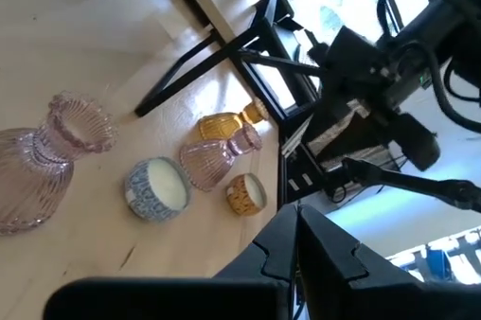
Operator: how far forward along the gripper's axis is the orange-patterned holder @ x=247, y=198 relative to the finger tips
Robot: 28.3 cm
Operator: Relative to where the hand is now, is the orange-patterned holder @ x=247, y=198 left or right?
Robot: left
Operator: Relative to the gripper, how far over to the left or right is the round cream-filled candle holder @ x=156, y=184?
Robot: left 11.0 cm
Operator: Along the gripper's pointing direction, how far is the fingertip plane from the round cream-filled candle holder @ x=156, y=184?
Robot: 15.9 cm
